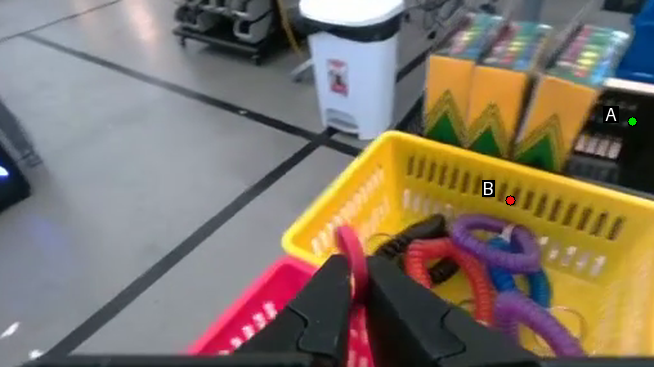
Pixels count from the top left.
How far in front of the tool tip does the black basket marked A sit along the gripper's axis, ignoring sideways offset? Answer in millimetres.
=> 188
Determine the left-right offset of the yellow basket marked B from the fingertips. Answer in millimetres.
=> 96 to the right
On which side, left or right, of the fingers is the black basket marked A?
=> right
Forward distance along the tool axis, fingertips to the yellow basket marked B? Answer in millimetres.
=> 124
